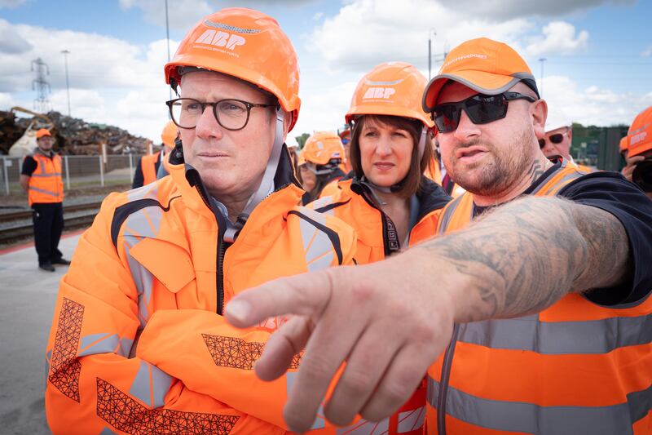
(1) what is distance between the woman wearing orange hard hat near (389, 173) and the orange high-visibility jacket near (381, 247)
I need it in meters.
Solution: 0.175 m
